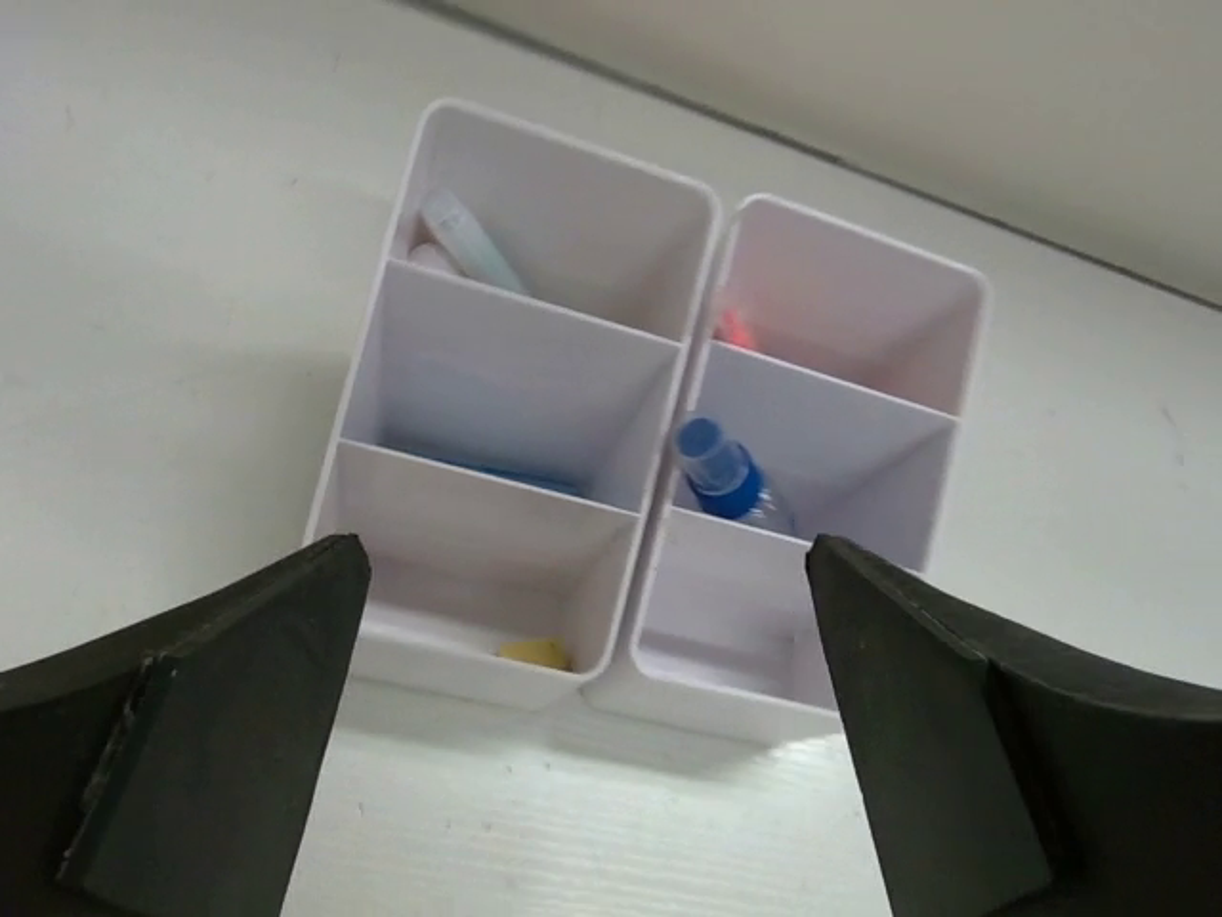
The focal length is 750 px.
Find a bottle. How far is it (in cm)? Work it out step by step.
Position in the image: (728, 482)
Edges: (701, 505), (755, 466)
Size in the image = √((755 - 701)² + (505 - 466)²) = 67 px
Physical size ≈ 2.1 cm
Depth = focal length · physical size / size in the image = 750 · 2.1 / 67 = 23.5 cm
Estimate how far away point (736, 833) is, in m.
0.28
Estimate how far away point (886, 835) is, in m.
0.11
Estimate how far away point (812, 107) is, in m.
0.48
